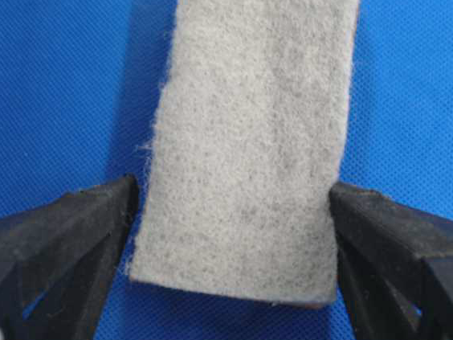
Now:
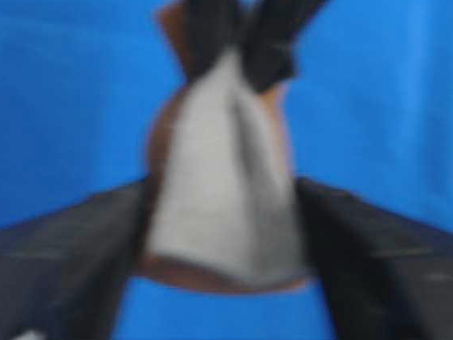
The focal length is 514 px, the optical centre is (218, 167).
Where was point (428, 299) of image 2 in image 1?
on the gripper
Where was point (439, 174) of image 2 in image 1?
out of view
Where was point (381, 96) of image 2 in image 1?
out of view
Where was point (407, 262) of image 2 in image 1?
on the gripper
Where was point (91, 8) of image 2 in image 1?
out of view
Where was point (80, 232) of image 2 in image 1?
on the gripper
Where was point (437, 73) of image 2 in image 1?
out of view
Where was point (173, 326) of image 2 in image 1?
out of view
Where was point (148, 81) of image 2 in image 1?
out of view
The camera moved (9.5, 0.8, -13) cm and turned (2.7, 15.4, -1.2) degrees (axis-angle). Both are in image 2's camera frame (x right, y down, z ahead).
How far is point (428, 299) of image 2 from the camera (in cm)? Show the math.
Match in image 1: it moves with the camera, so can't triangulate
Depth by eye ≈ 6.9 cm
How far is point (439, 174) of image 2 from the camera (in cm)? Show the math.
Match in image 1: out of view, so can't triangulate
Depth by eye ≈ 29.7 cm
